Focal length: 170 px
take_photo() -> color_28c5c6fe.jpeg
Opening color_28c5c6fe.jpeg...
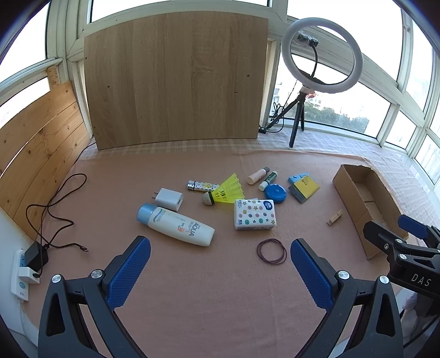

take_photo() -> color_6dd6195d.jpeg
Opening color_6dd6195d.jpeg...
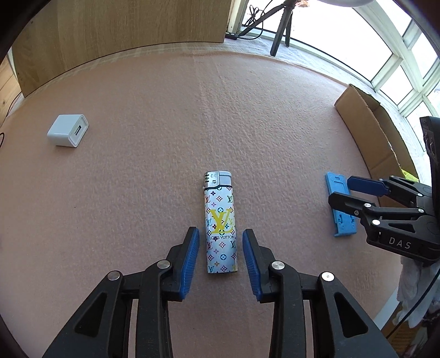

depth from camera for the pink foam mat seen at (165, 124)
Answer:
16.4 centimetres.
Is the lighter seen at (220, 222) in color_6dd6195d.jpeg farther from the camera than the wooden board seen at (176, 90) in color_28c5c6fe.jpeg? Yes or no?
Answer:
No.
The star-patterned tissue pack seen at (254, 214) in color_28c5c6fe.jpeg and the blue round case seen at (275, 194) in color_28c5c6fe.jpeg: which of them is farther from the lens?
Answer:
The blue round case.
